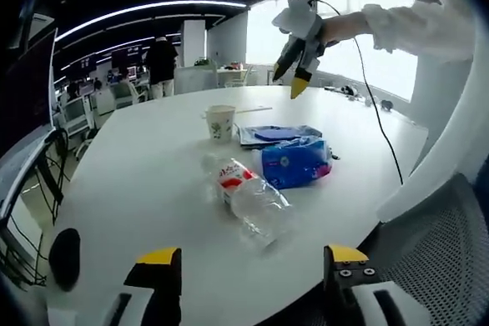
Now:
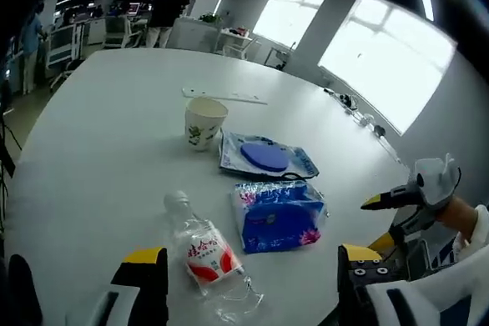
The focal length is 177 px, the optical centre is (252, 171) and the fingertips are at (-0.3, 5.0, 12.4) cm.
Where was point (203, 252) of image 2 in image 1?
[230, 171]
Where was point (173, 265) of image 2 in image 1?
[211, 205]
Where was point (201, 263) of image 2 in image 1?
[229, 176]
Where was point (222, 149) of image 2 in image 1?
[240, 136]
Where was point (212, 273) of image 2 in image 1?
[238, 182]
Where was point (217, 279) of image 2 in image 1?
[242, 184]
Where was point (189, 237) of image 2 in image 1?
[219, 166]
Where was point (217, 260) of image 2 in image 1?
[240, 173]
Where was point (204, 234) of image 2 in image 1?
[229, 163]
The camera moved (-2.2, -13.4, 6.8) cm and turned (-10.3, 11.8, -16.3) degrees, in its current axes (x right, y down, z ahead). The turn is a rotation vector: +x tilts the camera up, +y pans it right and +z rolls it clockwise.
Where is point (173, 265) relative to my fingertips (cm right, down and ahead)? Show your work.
Same point in image 1: (211, 205)
Lens distortion: too large to triangulate
Depth by eye ≈ 17.5 cm
Right of the camera ≈ -9.4 cm
Down from the camera ≈ 11.2 cm
From the fingertips = (right, down, depth) - fingertips = (-9.4, 11.2, 17.5) - (-0.3, 5.0, 12.4) = (-9.1, 6.2, 5.1) cm
Between the fingers? no
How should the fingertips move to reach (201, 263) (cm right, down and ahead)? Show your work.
Same point in image 1: (229, 176)
Lens distortion: too large to triangulate
Depth by eye ≈ 14.6 cm
Right of the camera ≈ -4.8 cm
Down from the camera ≈ 8.6 cm
From the fingertips = (right, down, depth) - fingertips = (-4.8, 8.6, 14.6) - (-0.3, 5.0, 12.4) = (-4.5, 3.6, 2.2) cm
Between the fingers? no
